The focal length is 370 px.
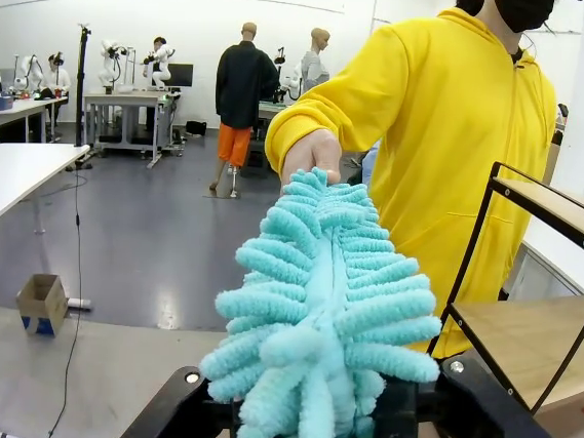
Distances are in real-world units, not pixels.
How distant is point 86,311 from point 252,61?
7.971 feet

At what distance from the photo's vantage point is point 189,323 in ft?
6.229

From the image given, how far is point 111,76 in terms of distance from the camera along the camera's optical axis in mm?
4210

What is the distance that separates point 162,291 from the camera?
2118mm

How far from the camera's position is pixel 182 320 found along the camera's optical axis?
191.4 cm

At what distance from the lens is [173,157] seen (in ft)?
15.492

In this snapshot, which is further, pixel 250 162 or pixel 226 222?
pixel 250 162

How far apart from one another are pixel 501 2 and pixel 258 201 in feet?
10.539

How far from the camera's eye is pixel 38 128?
4.086 meters

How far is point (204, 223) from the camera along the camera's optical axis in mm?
3051

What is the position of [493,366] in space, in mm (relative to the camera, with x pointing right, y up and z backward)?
(228, -168, -357)

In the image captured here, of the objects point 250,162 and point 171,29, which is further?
point 171,29

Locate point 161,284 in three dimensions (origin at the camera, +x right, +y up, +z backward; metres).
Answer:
(-0.808, -0.405, -2.186)

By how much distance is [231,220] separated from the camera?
317.3 centimetres

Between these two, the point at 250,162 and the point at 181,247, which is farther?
the point at 250,162

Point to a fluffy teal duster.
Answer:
[325, 309]

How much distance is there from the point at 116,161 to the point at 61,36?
3.191 m

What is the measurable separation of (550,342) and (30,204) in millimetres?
3763
